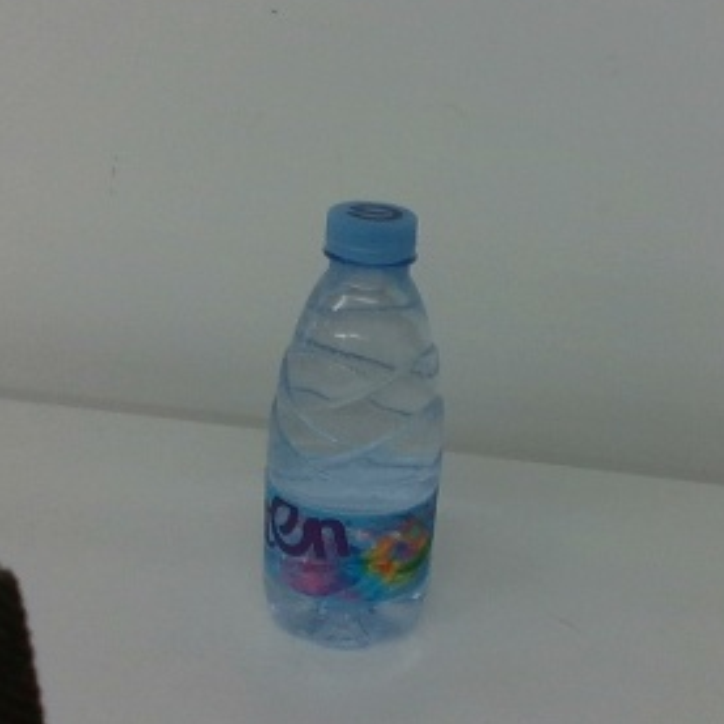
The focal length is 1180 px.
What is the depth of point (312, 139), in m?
0.610
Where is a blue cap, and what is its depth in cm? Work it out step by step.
Pixel: (369, 228)
Endpoints: (329, 230), (415, 237)
Size in pixels = √((415 − 329)² + (237 − 230)²) = 86 px
Real size ≈ 2.9 cm
Depth = focal length × real size / size in pixels = 1180 × 2.9 / 86 = 39.8 cm
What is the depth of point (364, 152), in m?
0.611
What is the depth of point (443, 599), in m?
0.484
